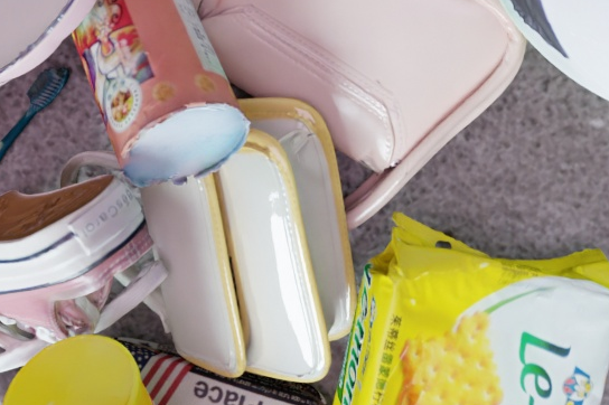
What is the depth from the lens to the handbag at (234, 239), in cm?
61.0
